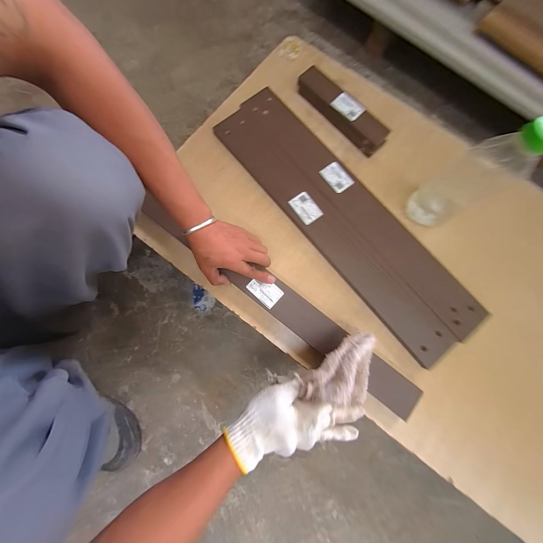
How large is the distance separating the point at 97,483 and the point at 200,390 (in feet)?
0.850

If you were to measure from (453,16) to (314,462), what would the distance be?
40.48 inches

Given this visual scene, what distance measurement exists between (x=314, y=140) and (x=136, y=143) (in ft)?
1.140

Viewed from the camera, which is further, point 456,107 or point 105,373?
point 456,107

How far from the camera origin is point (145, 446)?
0.480m

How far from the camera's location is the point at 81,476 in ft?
0.719

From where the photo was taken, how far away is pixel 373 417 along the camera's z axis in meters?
0.398

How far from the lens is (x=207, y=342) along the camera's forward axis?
1.716 ft

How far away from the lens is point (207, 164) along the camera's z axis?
1.561 feet

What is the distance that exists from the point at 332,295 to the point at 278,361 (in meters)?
0.197

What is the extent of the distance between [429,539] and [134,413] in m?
0.653

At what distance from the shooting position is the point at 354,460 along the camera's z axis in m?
0.486

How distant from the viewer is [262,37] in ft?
2.163

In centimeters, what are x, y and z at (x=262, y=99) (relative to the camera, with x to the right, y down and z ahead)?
(-2.0, -37.0, 49.3)

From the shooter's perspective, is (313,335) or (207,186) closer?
(313,335)

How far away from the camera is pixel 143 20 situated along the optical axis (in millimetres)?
666

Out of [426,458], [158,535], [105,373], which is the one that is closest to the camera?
[158,535]

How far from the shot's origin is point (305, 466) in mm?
483

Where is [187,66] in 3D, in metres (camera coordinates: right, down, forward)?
(-0.240, -0.586, 0.657)

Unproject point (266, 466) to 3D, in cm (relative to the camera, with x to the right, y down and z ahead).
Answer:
(-1.0, 40.6, 47.7)

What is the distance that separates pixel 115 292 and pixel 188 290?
16.6 centimetres

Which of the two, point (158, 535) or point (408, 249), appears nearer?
point (158, 535)

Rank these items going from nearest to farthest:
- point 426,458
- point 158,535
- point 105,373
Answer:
1. point 158,535
2. point 426,458
3. point 105,373
